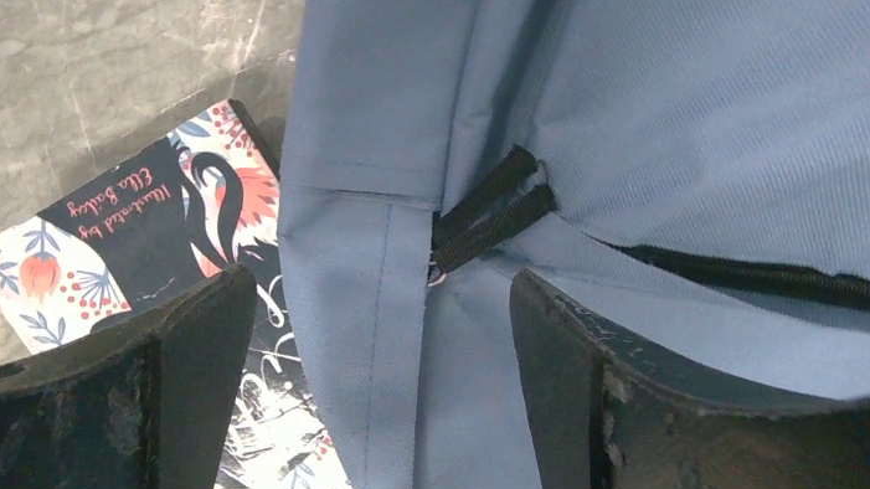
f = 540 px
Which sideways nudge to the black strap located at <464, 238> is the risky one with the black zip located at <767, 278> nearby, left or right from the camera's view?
right
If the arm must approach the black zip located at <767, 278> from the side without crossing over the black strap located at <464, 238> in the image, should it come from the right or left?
right
